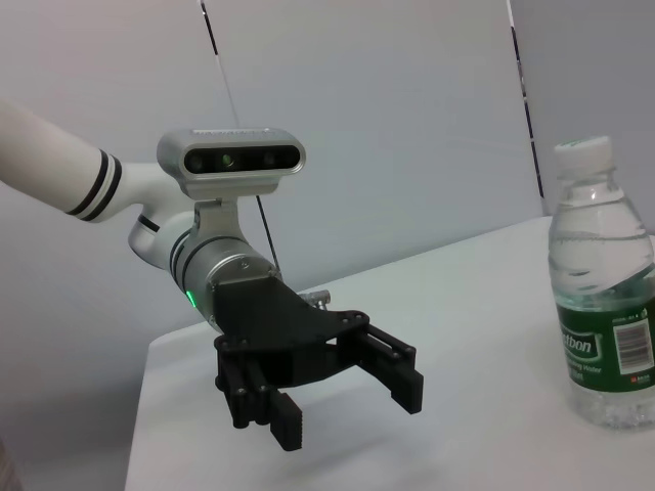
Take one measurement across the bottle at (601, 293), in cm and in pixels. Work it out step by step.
True span ≈ 17.7 cm
Edges: (601, 137), (601, 426)
Span in pixels = 426 - 137 = 289 px
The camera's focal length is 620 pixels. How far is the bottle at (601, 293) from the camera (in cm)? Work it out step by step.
Distance = focal length * true span / span in pixels = 620 * 17.7 / 289 = 38.0 cm
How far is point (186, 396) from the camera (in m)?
0.605
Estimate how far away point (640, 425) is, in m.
0.375
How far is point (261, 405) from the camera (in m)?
0.307
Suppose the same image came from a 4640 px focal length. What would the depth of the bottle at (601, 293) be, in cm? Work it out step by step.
Distance = focal length * true span / span in pixels = 4640 * 17.7 / 289 = 284.2 cm
